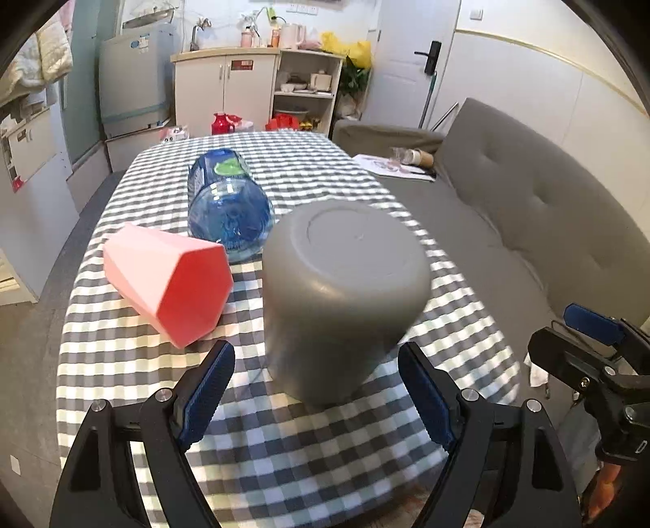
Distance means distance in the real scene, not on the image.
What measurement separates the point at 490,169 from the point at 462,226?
0.32 meters

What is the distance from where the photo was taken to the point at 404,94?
4.195 feet

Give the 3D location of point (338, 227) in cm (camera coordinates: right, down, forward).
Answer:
(0.8, -1.9, 9.2)

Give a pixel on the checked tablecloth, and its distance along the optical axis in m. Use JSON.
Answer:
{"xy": [284, 439], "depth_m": 0.123}

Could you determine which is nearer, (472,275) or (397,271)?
(397,271)

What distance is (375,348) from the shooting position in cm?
8.7

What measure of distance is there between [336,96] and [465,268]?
72.97 inches

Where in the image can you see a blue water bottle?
[228,203]

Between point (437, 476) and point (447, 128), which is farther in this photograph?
point (447, 128)

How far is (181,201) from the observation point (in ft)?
0.85

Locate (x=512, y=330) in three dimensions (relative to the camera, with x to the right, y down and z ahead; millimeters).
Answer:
(483, 130, 464)

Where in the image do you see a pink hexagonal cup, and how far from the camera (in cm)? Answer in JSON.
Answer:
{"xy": [167, 280], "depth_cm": 11.1}

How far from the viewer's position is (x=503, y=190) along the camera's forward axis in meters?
0.70

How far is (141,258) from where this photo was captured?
4.77 inches

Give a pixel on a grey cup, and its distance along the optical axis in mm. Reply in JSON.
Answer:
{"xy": [341, 297], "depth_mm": 75}

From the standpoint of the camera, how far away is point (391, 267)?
8.3cm

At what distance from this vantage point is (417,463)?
0.12m

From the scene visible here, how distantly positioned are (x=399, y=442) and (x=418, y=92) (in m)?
1.73

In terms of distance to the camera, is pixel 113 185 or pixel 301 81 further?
pixel 301 81

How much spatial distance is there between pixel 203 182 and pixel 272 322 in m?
0.14

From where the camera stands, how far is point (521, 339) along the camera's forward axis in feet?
1.47
